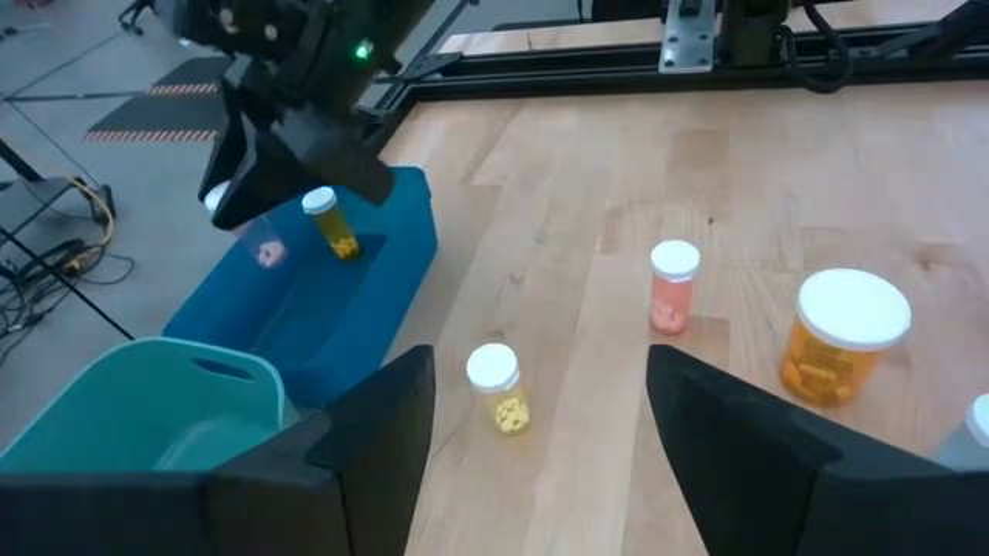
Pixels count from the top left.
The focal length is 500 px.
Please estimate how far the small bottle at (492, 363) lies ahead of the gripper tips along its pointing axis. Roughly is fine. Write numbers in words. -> Thirteen centimetres.
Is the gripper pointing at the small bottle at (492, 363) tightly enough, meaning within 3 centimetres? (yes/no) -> No.
